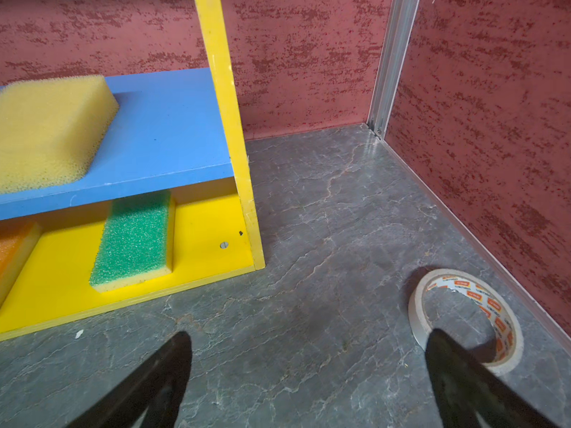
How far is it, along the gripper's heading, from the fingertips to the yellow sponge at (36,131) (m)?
0.093 metres
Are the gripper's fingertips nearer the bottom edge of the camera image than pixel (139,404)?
no
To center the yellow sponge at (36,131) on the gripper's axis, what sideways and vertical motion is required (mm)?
left 164 millimetres / up 60 millimetres
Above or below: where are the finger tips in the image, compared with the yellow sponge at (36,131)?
below
